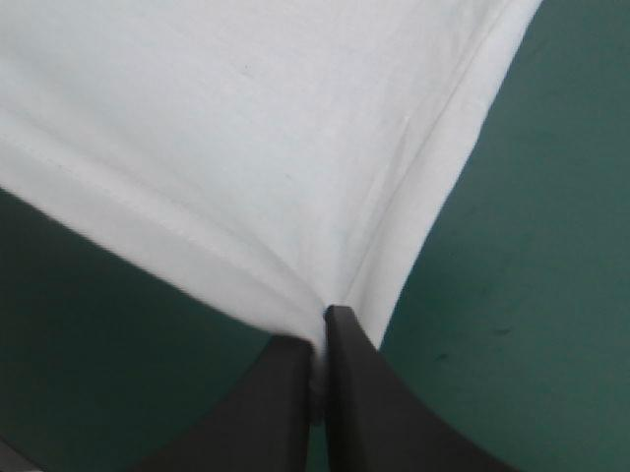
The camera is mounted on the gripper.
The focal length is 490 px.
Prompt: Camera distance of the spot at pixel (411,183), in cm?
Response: 25.0 centimeters

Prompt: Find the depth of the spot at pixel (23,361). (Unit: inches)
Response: 11.2 inches

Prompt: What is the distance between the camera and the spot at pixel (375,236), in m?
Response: 0.250 meters

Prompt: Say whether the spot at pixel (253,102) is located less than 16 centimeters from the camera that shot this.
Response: No

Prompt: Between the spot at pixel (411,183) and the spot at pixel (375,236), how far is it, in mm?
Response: 33 millimeters

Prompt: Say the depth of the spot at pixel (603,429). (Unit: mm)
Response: 238 millimeters

